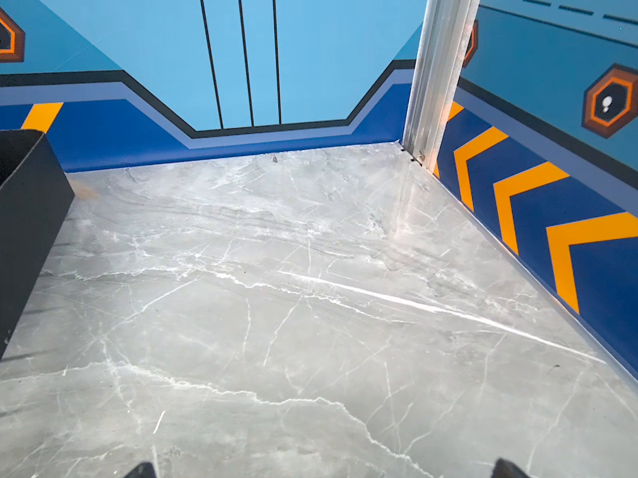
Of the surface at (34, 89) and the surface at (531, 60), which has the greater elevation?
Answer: the surface at (531, 60)
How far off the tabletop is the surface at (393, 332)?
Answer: about 0.000 m
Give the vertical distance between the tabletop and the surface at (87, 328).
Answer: about 0.000 m
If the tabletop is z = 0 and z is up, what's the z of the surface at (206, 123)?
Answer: about 0.022 m
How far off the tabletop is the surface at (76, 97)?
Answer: about 0.056 m
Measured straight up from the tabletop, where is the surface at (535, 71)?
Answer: about 0.102 m
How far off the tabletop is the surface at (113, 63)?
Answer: about 0.083 m
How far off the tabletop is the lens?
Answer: about 0.181 m
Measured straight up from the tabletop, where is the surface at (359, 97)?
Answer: about 0.040 m
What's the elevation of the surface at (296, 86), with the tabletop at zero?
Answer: about 0.056 m
